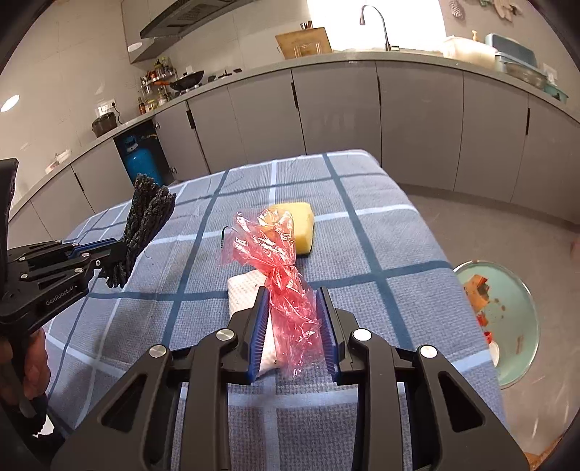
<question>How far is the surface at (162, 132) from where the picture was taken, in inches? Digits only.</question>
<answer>58.5</answer>
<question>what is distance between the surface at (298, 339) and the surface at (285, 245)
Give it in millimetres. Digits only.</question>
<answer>65</answer>
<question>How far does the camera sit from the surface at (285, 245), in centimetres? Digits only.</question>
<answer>15.5</answer>
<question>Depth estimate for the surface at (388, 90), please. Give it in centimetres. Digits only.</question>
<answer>78.4</answer>
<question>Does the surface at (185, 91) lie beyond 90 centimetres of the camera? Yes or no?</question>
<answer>Yes</answer>
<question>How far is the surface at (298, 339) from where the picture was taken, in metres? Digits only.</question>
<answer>0.114</answer>
